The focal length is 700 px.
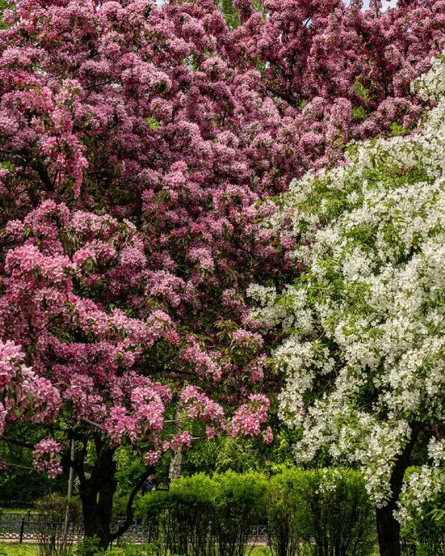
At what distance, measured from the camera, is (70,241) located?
7547 millimetres

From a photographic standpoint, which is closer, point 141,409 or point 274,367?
point 141,409

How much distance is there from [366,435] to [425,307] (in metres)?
1.60

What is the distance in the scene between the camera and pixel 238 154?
10.7 meters

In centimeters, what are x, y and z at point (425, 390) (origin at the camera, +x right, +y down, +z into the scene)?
(212, 117, 730)

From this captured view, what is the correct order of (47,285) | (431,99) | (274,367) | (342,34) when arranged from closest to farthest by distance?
(47,285), (274,367), (431,99), (342,34)

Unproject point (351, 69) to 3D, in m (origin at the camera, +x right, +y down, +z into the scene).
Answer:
(2.59, -4.19, 13.70)

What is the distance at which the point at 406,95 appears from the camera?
13704 millimetres

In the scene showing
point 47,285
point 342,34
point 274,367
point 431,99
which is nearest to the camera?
point 47,285

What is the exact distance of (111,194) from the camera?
9517 millimetres

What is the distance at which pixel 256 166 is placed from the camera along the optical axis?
11347 millimetres

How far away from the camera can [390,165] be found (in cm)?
992

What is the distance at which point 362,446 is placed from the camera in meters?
7.74

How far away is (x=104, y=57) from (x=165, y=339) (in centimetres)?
383

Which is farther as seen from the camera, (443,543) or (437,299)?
(443,543)

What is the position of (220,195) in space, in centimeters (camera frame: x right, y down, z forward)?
(-3, -116, 968)

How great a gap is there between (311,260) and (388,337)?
8.39ft

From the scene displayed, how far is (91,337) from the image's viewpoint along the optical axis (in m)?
7.71

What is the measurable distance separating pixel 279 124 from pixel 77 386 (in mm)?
6518

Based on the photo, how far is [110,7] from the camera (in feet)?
30.1

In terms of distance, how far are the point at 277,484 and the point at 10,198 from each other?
786 cm

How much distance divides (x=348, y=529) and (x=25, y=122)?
9577 millimetres
